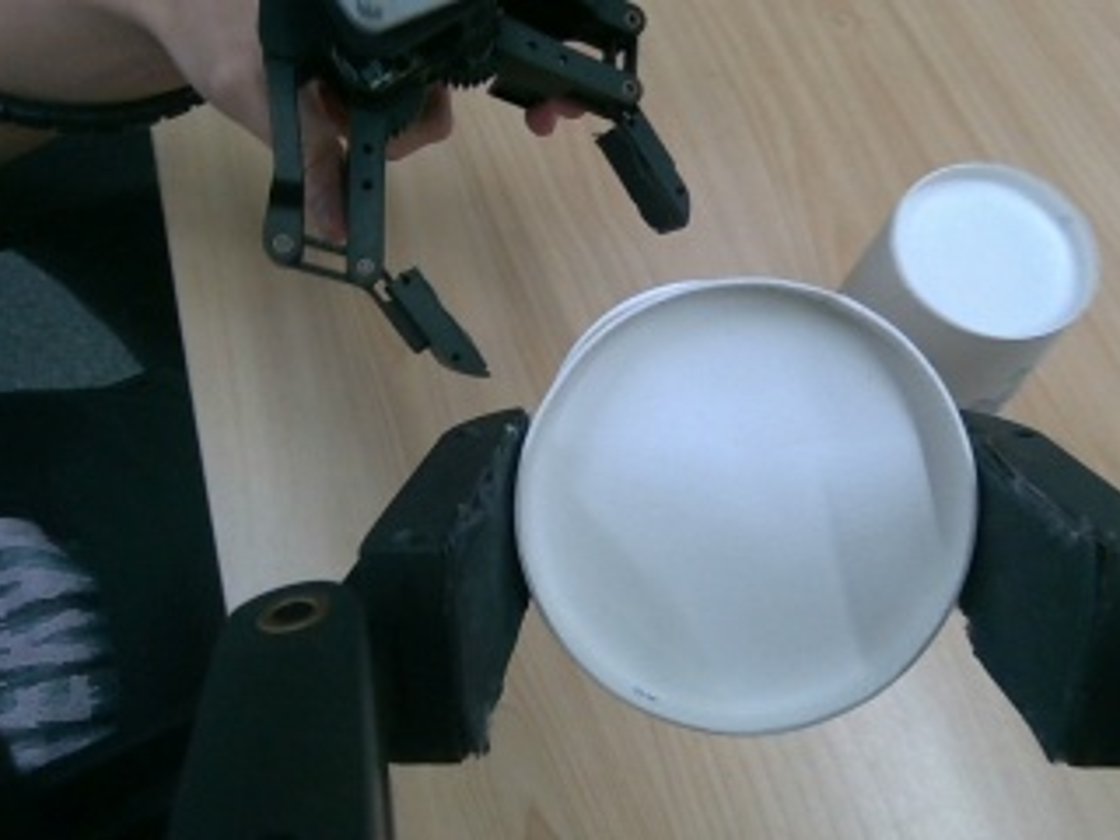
distance from camera to the paper cup at <747, 498>: 8.9 cm
required jaw opening for the paper cup at <747, 498>: 5.3 cm
